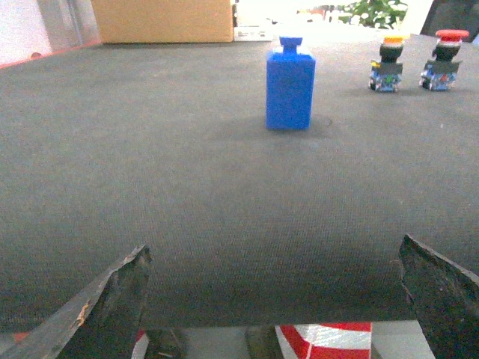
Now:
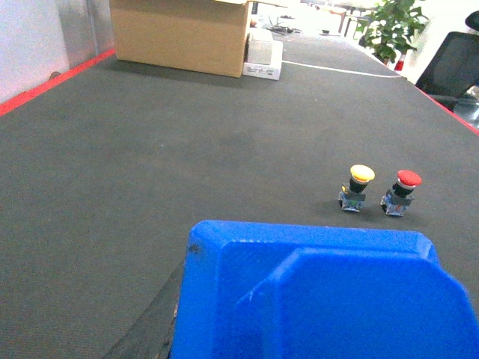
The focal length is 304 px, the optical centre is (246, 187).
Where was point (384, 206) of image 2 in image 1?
[425, 83]
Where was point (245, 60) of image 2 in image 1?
[235, 25]
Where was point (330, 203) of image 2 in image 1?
[361, 90]
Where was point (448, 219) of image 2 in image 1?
out of view
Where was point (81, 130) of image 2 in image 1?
[64, 75]
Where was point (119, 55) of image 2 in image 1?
[104, 38]
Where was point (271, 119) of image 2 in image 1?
hidden
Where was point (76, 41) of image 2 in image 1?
[58, 25]
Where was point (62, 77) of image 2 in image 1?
[45, 54]
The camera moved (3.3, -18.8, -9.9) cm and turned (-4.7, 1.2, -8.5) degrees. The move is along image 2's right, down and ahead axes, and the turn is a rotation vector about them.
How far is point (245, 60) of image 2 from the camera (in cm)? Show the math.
Match in image 1: (235, 25)
Lens distortion: small
With the camera's turn undone = (235, 25) rotated by (4.7, -1.2, 8.5) degrees = (255, -9)
Parallax in y = -9 − 60 = -69 px
Pixels from centre = -9 − 187 = -196 px
Depth = (focal length × move down − pixels from centre × move ahead) / parallax = (304 × (-18.8) − (-196) × (-9.9)) / (-69) = (-5715.2 − 1940.4) / (-69) = -7655.6 / (-69) = 111.0 cm
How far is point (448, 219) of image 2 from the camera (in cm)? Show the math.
Match in image 1: out of view, so can't triangulate
Estimated depth ≈ 54.8 cm
